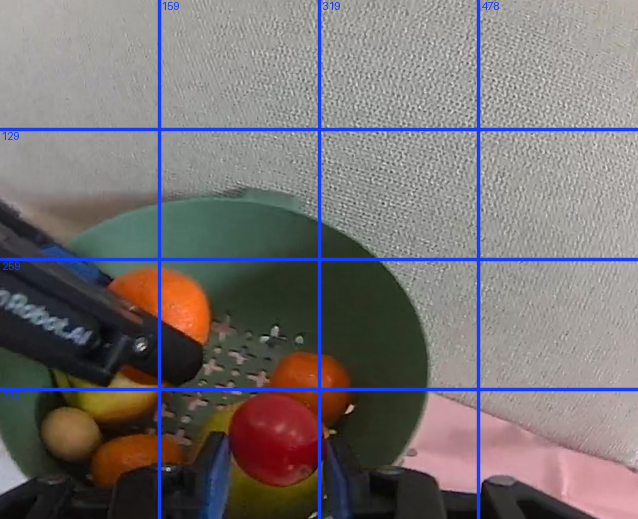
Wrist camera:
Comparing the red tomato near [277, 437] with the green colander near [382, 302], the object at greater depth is the green colander.
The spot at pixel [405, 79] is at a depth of 260 mm.
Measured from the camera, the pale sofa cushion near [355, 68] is 265 mm away.
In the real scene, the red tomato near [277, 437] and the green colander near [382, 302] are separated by 127 mm, point to point.
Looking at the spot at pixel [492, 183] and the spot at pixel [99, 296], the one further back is the spot at pixel [492, 183].
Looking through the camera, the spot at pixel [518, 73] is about 245 mm away.
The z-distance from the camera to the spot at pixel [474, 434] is 282 mm.
